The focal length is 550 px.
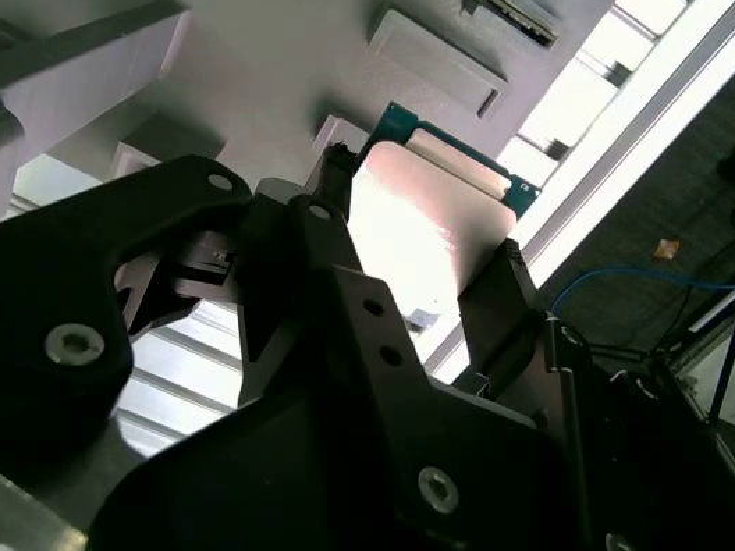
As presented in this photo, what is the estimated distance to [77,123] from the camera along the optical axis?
16.4 centimetres

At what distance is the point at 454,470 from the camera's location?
0.223 feet

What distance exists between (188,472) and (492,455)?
4.2cm

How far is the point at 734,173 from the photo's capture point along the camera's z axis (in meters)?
1.029

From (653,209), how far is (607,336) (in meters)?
0.325

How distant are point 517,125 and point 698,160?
991 millimetres

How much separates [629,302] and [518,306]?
1.216 meters

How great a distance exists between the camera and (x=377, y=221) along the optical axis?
14.2cm

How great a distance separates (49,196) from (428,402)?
260 mm

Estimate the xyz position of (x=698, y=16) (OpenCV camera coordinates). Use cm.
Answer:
(13.2, -10.3, 21.3)

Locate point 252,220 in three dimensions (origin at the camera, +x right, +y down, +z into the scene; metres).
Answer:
(-0.023, -0.011, 0.111)

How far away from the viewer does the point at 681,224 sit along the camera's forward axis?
1.107m

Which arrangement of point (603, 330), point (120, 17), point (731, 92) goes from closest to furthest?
point (120, 17) → point (731, 92) → point (603, 330)

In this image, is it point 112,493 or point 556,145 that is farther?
point 556,145

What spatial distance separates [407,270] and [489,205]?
0.091 ft

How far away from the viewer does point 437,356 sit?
0.316 meters

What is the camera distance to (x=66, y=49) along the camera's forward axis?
0.472ft

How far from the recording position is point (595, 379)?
10.5cm

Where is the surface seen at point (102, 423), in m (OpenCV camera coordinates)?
(-0.032, 0.018, 0.066)

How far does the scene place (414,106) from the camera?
0.230 m

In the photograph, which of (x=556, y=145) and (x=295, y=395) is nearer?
(x=295, y=395)

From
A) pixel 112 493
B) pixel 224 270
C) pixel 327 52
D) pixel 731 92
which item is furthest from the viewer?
pixel 731 92

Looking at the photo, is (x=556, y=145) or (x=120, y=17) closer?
(x=120, y=17)
